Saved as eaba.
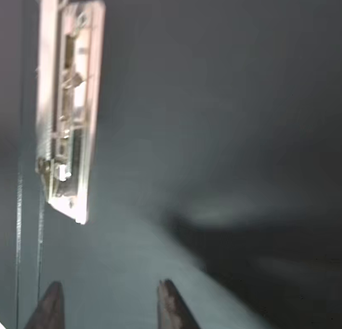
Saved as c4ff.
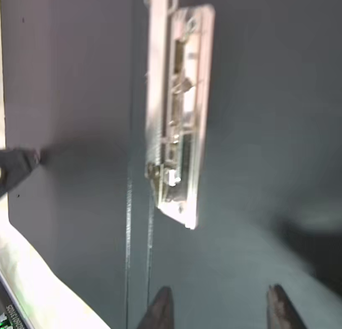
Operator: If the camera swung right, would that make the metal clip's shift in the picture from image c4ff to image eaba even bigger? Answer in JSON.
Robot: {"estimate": "yes"}
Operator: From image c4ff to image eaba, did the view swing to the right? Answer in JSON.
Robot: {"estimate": "yes"}
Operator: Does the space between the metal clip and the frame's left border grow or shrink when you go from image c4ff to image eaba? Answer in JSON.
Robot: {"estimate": "shrink"}
